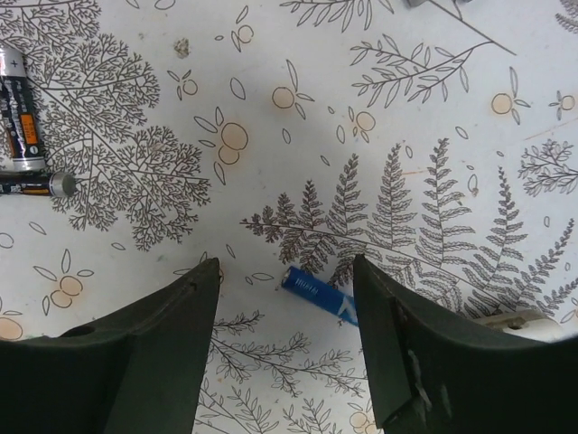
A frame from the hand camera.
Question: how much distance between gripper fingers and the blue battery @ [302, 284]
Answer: About 13 millimetres.

